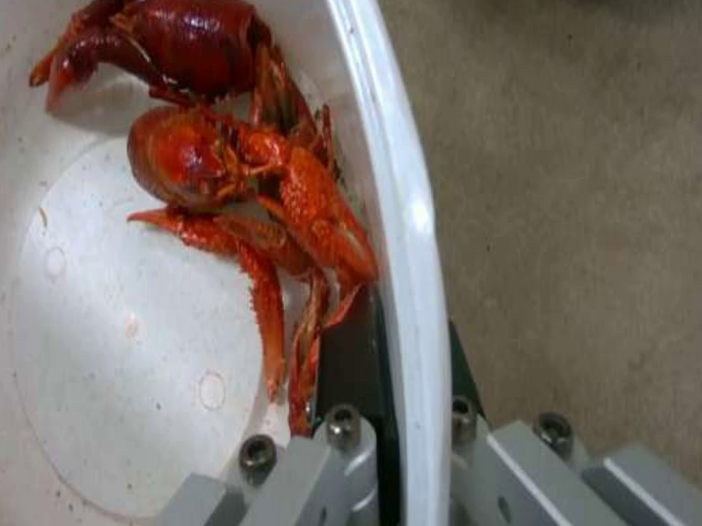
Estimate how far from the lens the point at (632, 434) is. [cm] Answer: About 57.7 cm from the camera.
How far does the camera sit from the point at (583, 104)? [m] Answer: Looks like 0.628 m.
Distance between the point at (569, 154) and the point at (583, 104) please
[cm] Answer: About 5.5 cm, straight-line.
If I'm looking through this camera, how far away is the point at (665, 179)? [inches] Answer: Close to 23.0 in.
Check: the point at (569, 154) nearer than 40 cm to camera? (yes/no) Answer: no
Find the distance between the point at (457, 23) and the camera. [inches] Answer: I'd say 27.4 in.
